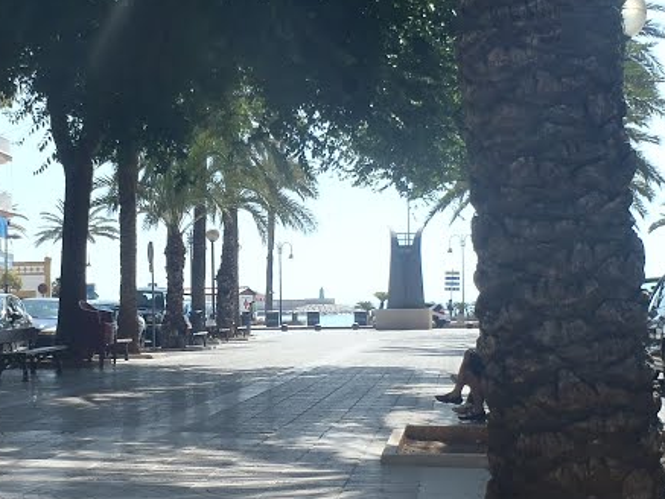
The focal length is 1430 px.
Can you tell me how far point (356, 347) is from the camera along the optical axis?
3605cm

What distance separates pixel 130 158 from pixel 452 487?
1566 centimetres

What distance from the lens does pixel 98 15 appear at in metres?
20.8

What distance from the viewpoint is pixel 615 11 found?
14.4 ft

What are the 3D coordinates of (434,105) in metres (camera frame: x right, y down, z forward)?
(1.55, -2.19, 22.31)

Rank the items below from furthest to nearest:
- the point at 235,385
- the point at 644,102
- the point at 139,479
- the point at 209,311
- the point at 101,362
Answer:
the point at 209,311 → the point at 644,102 → the point at 101,362 → the point at 235,385 → the point at 139,479

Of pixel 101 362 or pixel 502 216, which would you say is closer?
pixel 502 216

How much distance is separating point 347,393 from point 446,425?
6635 millimetres

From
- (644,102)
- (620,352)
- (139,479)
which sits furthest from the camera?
(644,102)

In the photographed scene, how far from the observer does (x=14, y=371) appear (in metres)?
24.9

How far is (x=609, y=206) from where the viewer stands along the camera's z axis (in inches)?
166

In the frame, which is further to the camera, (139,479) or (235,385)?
(235,385)

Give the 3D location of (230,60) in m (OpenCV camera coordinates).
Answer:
(-1.52, -2.80, 21.47)

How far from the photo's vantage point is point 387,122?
2215 cm

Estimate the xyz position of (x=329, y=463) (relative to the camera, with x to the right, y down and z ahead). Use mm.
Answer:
(-22, 1620, 10786)

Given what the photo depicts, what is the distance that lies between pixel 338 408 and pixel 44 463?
5.98 m

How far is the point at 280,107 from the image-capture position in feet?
73.1

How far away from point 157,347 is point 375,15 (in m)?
17.5

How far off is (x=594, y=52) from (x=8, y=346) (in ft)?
75.6

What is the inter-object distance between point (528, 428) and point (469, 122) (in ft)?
3.17

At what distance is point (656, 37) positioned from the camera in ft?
109

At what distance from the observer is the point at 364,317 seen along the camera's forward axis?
7105 cm
